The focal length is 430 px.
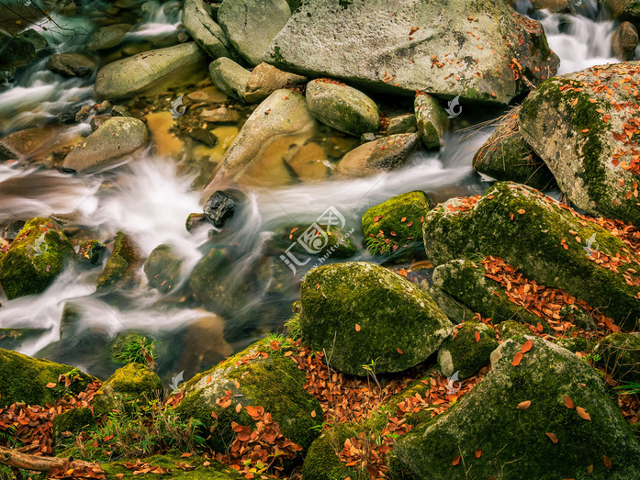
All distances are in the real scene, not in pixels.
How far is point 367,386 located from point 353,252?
9.40 feet

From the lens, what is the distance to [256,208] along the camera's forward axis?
8.47 m

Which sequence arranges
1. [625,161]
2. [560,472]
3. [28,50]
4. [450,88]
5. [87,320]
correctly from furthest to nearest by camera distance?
1. [28,50]
2. [450,88]
3. [87,320]
4. [625,161]
5. [560,472]

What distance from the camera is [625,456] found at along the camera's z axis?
2598mm

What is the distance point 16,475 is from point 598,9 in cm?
1428

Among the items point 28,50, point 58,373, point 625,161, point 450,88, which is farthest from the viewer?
point 28,50

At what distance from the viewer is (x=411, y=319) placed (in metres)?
4.47

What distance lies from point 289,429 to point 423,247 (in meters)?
3.77

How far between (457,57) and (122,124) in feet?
25.6

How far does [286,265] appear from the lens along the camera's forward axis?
24.3 ft

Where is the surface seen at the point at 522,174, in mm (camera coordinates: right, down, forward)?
(3390, -1087, 7200)

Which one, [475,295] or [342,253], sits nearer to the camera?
[475,295]

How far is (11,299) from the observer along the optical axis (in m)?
7.17

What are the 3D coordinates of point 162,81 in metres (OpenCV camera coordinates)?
(-4.23, -4.25, 11.48)

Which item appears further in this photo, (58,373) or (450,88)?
(450,88)

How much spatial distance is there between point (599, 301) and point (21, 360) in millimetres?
6051

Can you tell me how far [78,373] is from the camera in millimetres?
4802

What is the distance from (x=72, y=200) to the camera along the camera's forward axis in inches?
368

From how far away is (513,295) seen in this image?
4.67m

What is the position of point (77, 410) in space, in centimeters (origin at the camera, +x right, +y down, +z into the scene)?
(-225, 158, 394)

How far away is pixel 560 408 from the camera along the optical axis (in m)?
2.71

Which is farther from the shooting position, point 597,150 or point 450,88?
point 450,88

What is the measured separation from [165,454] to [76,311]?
14.3 feet
